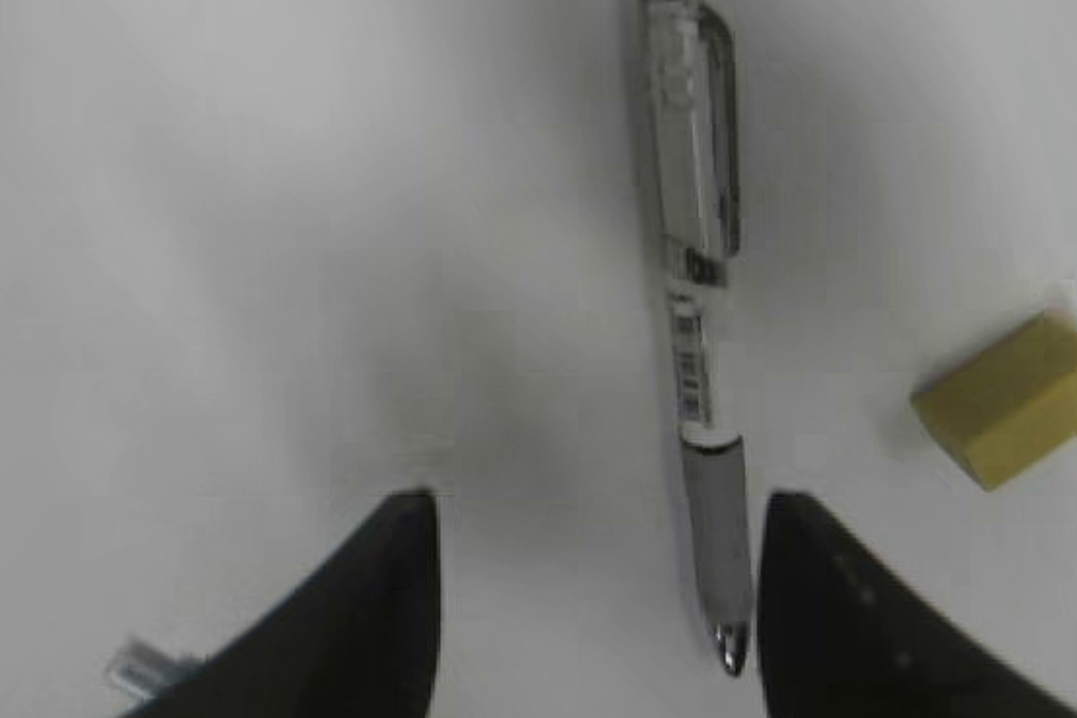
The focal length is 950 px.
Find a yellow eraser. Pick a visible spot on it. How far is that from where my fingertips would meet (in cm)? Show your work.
Where the fingertips would meet: at (599, 590), depth ~ 12.0 cm
Yellow eraser: at (1023, 396), depth ~ 18.0 cm
Ahead = object depth - fingertip depth = 18.0 - 12.0 = 6.0 cm
Right of the fingertips ~ 8.1 cm
Down from the fingertips ~ -1.9 cm
Straight-line distance = sqrt(ahead**2 + right**2 + down**2) = sqrt(6.0**2 + 8.1**2 + (-1.9)**2) = 10.3 cm
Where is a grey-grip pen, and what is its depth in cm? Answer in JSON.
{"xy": [699, 292], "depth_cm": 17.6}
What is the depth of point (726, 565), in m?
0.196
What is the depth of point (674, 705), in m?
0.212
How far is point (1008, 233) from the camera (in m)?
0.187
